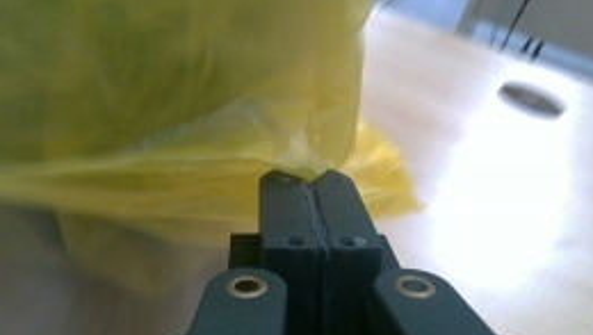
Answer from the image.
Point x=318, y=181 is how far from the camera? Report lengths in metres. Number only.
0.115
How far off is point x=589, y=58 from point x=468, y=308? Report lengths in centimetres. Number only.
162.8
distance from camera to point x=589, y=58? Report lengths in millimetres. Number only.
1450
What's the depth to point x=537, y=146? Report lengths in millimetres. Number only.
353
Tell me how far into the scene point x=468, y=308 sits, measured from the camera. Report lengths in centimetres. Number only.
6.8
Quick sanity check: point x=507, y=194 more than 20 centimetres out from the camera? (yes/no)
yes
